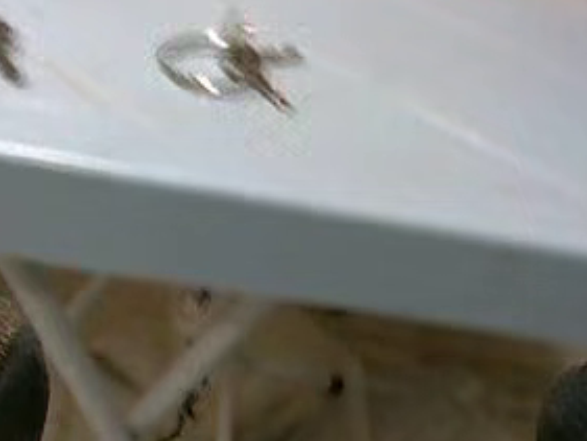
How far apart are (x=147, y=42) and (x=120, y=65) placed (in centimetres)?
2.7

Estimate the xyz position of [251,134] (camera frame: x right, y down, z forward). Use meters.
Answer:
(-0.016, -0.030, 0.311)

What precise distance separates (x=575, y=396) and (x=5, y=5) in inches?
12.39

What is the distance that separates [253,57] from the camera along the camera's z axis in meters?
0.362

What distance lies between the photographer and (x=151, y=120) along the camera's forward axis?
0.996 feet

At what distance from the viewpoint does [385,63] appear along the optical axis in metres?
0.393

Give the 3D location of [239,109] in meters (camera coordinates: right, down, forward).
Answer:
(-0.021, -0.041, 0.324)

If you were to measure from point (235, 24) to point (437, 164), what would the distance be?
123 mm

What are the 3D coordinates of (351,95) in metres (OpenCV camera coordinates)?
(0.023, -0.051, 0.357)

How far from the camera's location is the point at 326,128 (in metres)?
0.328

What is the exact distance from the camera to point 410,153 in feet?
1.072

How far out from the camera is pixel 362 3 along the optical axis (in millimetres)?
456

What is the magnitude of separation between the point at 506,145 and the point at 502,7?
0.614 feet

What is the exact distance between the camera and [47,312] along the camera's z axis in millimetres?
526

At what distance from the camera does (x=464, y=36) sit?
453 mm

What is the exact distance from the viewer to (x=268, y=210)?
0.282 metres

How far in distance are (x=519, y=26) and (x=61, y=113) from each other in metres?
0.292
